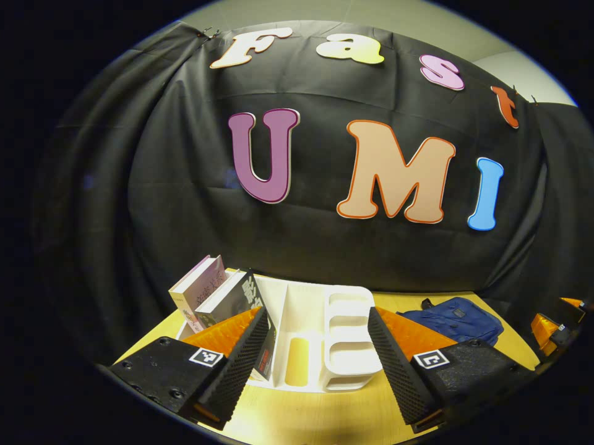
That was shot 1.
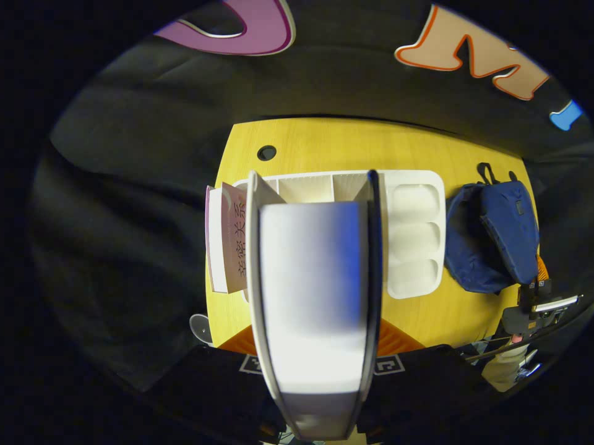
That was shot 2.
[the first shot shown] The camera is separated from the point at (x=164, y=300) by 62.3 cm.
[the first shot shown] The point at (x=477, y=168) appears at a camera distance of 40.6 cm.
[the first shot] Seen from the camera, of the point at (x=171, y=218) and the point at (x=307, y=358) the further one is the point at (x=171, y=218).
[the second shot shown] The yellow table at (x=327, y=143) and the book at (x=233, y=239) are 37.5 cm apart.
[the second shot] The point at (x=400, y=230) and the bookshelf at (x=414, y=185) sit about 8.7 cm from each other.
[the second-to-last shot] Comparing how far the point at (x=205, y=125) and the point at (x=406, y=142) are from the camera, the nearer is the point at (x=406, y=142).
